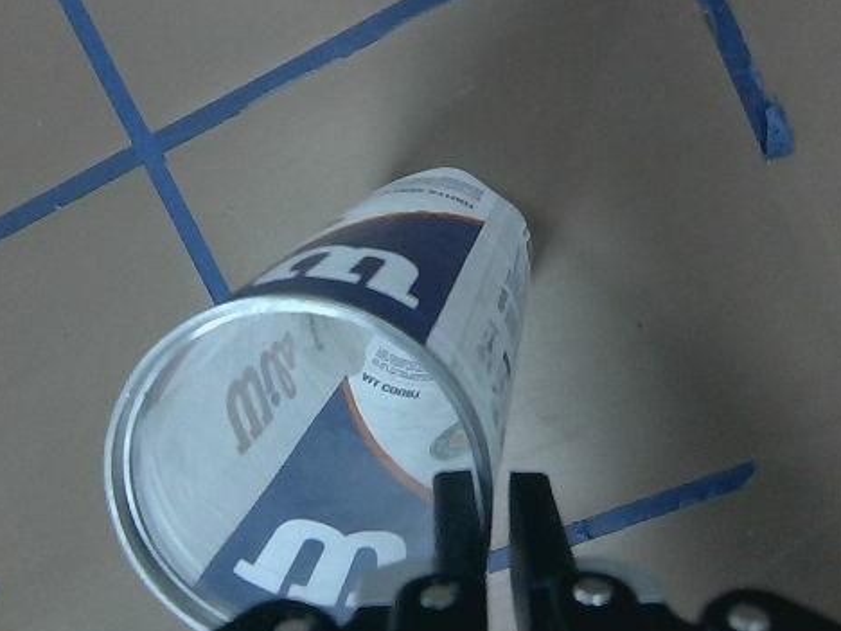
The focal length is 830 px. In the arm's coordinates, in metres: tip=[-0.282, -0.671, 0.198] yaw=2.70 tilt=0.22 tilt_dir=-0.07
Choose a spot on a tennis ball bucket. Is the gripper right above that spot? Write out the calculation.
Tennis ball bucket: pixel (283, 432)
Going straight down, the gripper lands at: (551, 277)
Offset right in the image ≈ -0.063 m
Offset up in the image ≈ -0.009 m
Image right, in the arm's axes = (cos(yaw), sin(yaw)) = (cos(2.70), sin(2.70)) = (-0.904, 0.427)
Image up, in the arm's axes = (-sin(yaw), cos(yaw)) = (-0.427, -0.904)
Move = offset right × image right + offset up × image up = -0.063 × (-0.904, 0.427) + (-0.009) × (-0.427, -0.904) = (0.061, -0.019) m
Target = tip + move = (-0.282, -0.671) + (0.061, -0.019) = (-0.221, -0.690) m
Distance to move = √(0.061² + (-0.019)²) = 0.064 m
Lined up (within 0.02 m)? 0.064 ≥ 0.02, so no
